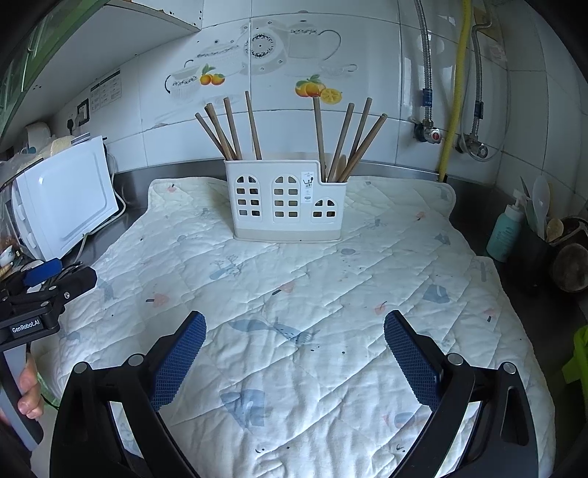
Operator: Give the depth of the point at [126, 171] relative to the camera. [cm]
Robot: 52.8cm from the camera.
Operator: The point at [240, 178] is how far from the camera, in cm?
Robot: Looks like 33.4cm.
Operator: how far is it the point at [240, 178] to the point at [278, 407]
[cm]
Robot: That's roughly 31.0cm.
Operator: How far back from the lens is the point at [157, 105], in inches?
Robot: Its depth is about 16.6in.
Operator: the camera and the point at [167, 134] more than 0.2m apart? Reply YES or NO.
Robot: YES
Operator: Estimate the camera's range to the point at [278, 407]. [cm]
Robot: Roughly 16.6cm.
